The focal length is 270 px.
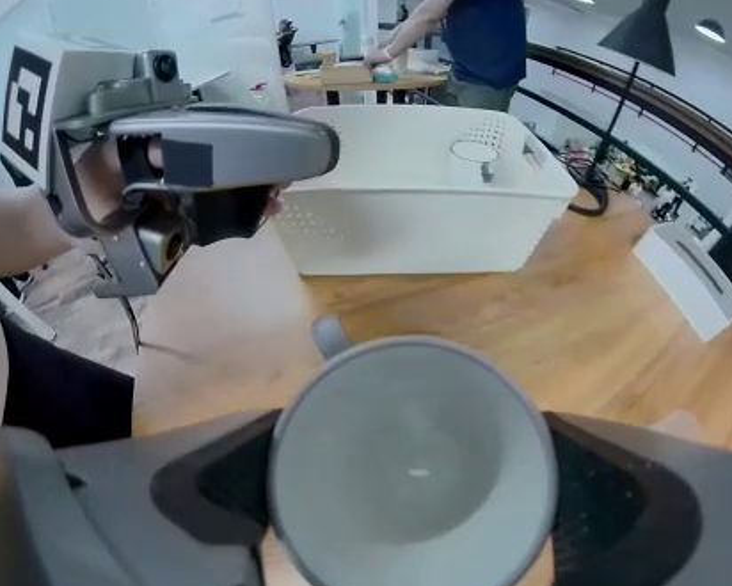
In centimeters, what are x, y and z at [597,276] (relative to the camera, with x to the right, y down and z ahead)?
(35.0, -2.4, 31.6)

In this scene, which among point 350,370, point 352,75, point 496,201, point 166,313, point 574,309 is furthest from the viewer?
point 352,75

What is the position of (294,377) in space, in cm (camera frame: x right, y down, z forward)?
(-7.8, 9.0, 28.3)

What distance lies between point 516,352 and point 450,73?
1.235m

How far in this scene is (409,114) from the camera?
374mm

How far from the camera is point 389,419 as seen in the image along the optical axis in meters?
0.094

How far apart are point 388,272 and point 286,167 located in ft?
0.788

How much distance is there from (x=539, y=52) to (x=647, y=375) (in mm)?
1323

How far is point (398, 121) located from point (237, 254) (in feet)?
1.077

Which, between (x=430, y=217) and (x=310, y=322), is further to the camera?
(x=310, y=322)

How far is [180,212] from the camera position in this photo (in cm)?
14.4

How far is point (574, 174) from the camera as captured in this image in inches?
17.78

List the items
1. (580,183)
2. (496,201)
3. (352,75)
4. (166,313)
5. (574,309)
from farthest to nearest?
(352,75) → (580,183) → (166,313) → (574,309) → (496,201)

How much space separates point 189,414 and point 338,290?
22.7 cm

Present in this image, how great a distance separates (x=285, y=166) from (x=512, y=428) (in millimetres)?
138

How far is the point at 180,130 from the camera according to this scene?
0.090 meters

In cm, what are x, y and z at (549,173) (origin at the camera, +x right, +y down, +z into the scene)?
(22.2, -14.9, 26.2)

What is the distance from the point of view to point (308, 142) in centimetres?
10.5

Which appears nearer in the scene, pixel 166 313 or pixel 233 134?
pixel 233 134

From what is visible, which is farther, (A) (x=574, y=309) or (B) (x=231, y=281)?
(B) (x=231, y=281)

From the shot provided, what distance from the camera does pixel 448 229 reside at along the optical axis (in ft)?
0.891

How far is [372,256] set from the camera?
0.315 meters

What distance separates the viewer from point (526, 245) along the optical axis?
0.284 m
